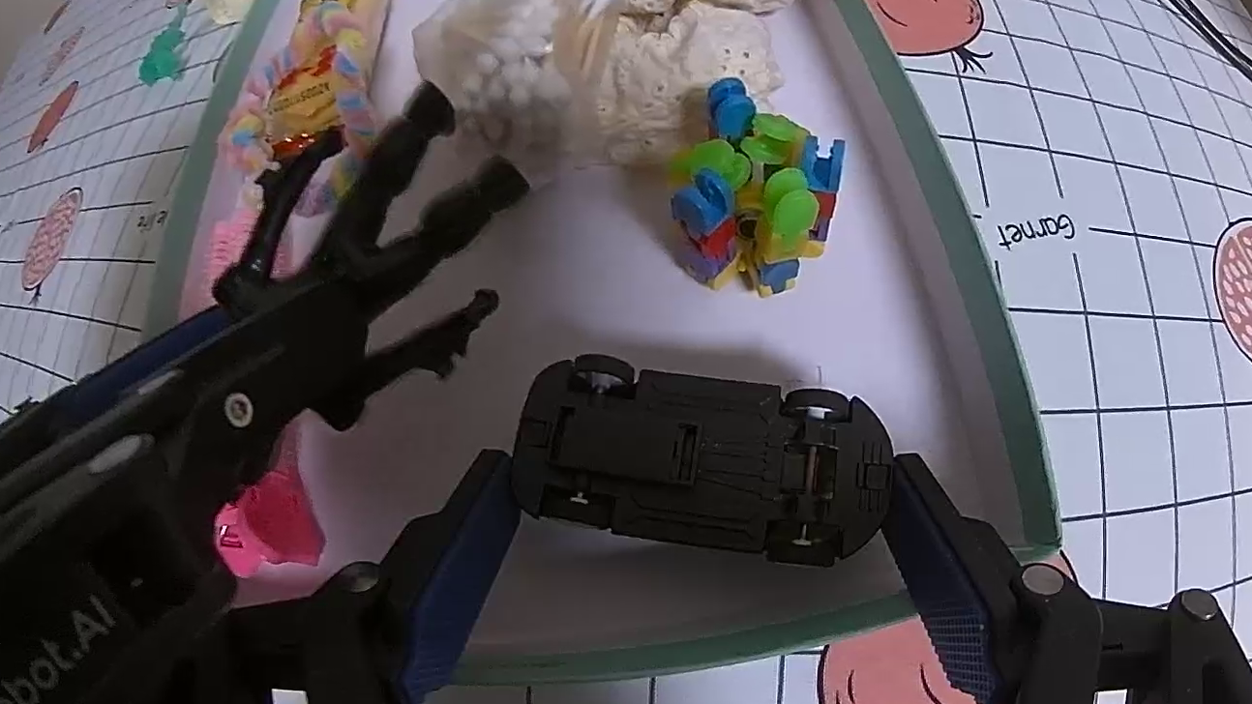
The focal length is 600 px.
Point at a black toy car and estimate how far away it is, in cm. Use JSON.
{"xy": [700, 461], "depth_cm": 10.8}
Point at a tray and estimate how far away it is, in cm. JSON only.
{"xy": [900, 321], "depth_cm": 14.4}
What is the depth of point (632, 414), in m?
0.112
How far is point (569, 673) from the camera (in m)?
0.092
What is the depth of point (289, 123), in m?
0.157
